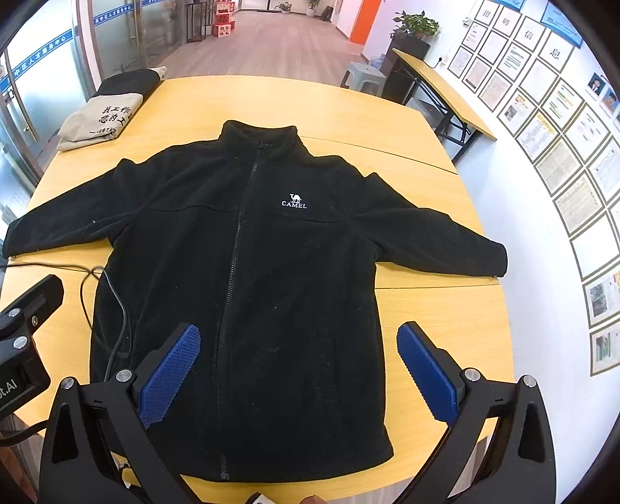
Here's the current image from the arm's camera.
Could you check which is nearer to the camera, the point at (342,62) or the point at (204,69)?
The point at (204,69)

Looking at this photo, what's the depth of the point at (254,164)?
455 millimeters

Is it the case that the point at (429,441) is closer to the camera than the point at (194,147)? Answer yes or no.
Yes

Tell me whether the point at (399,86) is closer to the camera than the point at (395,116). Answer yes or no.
No

